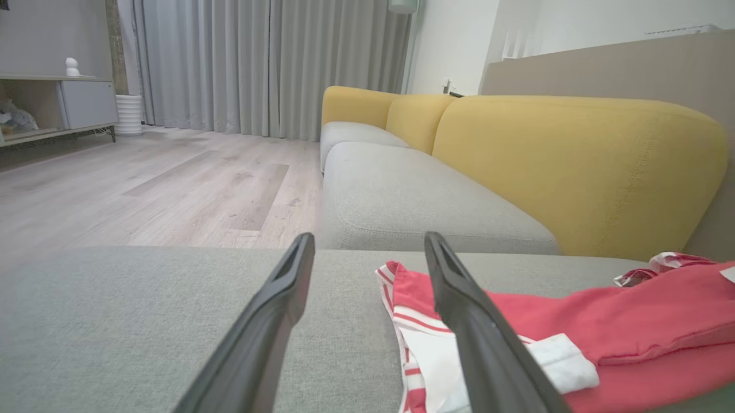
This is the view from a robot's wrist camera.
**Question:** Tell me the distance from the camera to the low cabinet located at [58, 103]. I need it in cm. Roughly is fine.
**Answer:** 169 cm

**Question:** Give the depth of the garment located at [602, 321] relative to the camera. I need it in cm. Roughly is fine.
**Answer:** 25 cm

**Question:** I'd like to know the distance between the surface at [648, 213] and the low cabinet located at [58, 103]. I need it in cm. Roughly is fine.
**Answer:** 293 cm

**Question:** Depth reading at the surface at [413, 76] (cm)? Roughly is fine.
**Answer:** 299 cm

